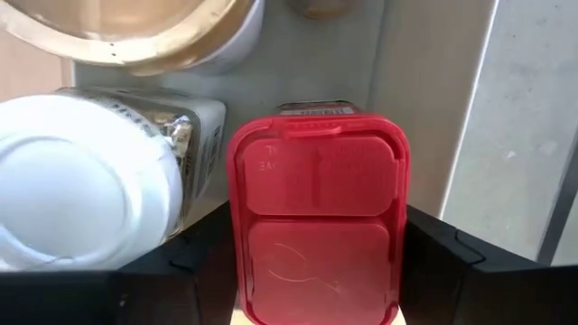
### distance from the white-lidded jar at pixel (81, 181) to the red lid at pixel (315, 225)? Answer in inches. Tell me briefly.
Best guess: 2.2 inches.

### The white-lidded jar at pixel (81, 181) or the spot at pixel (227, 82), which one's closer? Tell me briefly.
The white-lidded jar at pixel (81, 181) is closer to the camera.

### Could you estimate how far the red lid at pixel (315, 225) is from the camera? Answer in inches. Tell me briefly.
It's about 3.1 inches away.

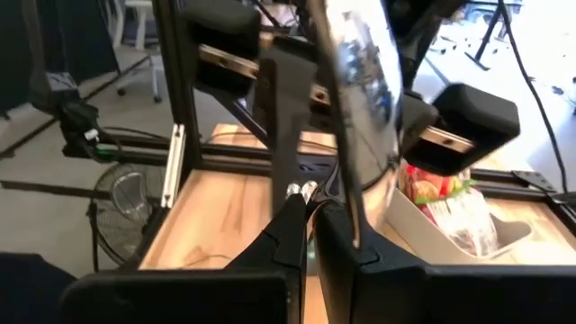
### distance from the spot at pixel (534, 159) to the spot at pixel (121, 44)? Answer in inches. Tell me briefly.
Best guess: 138.4 inches.

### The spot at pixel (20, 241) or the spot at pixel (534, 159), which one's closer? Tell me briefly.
The spot at pixel (20, 241) is closer to the camera.

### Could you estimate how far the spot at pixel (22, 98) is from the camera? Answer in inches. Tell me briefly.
It's about 95.9 inches away.

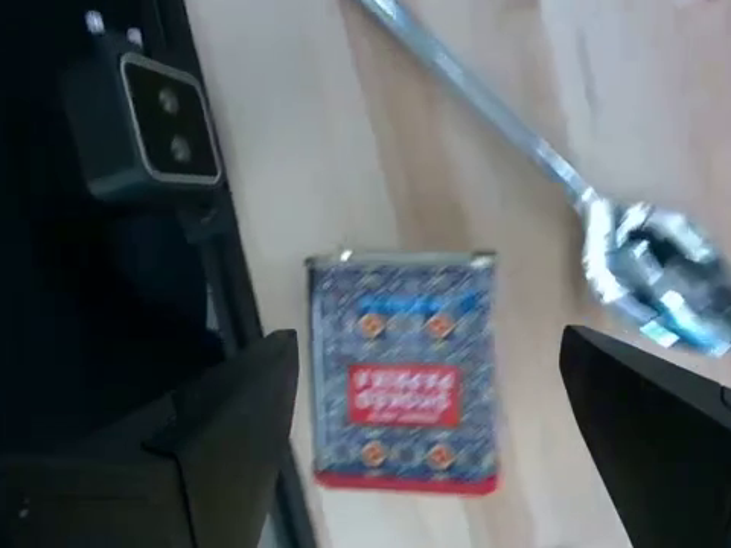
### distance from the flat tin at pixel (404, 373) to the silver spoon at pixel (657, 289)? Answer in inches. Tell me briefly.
Best guess: 3.7 inches.

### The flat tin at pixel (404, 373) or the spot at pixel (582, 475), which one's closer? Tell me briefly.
The flat tin at pixel (404, 373) is closer to the camera.

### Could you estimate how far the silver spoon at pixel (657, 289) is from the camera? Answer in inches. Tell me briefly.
It's about 6.6 inches away.

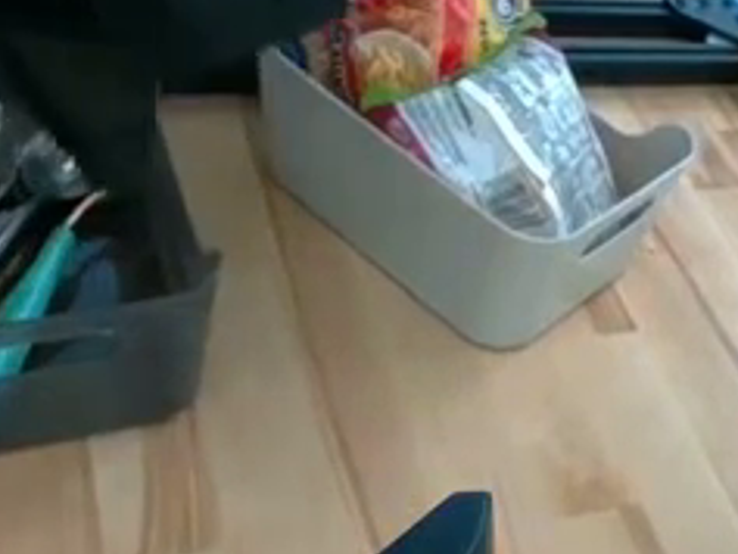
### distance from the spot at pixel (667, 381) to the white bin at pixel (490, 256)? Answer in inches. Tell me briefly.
Best guess: 4.7 inches.

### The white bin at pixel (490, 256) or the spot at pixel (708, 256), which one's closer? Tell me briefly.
The white bin at pixel (490, 256) is closer to the camera.

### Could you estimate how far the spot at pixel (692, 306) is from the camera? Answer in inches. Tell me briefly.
It's about 20.6 inches away.

